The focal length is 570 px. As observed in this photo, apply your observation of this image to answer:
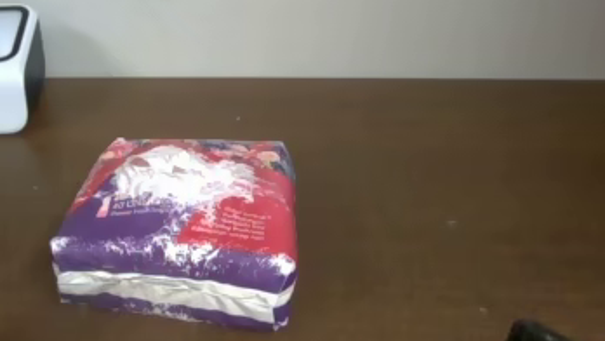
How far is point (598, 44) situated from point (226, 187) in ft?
1.625

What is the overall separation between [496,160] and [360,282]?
0.201 metres

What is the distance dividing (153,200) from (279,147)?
10.6 cm

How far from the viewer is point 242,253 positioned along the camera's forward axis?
0.293m

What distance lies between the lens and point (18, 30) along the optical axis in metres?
0.499

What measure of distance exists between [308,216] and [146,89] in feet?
0.876

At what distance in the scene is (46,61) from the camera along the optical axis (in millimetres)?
594

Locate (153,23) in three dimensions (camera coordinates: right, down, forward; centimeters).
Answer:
(-16.0, -15.8, 58.3)

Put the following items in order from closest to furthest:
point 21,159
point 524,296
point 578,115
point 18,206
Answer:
1. point 524,296
2. point 18,206
3. point 21,159
4. point 578,115

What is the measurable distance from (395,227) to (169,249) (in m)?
0.178

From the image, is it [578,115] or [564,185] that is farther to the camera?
[578,115]

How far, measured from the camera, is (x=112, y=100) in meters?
0.558

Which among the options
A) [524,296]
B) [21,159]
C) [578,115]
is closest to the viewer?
[524,296]

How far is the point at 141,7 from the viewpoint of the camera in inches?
22.55

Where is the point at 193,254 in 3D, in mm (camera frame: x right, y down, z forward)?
(-57, 44, 291)

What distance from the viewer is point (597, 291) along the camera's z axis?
37.2cm

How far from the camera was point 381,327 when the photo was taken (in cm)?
33.0

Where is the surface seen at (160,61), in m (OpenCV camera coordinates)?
(-0.158, -0.121, 0.607)

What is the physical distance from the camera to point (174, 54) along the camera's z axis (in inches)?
23.76

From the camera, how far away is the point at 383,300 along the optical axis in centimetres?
34.9

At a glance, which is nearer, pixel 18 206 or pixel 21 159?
pixel 18 206

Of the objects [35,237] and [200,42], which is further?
[200,42]

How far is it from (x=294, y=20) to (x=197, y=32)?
0.105 metres
